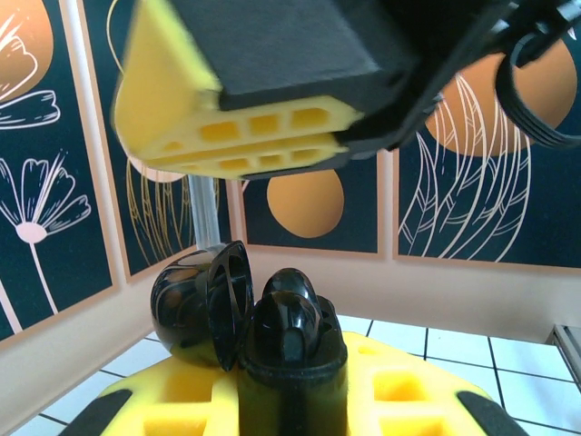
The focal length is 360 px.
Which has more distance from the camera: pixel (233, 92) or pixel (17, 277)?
Pixel (17, 277), I'd say.

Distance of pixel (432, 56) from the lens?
Around 8.5 centimetres.

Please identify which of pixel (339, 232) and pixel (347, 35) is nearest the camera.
Pixel (347, 35), by the look of it.

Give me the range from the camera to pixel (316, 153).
That's 11.7 centimetres.

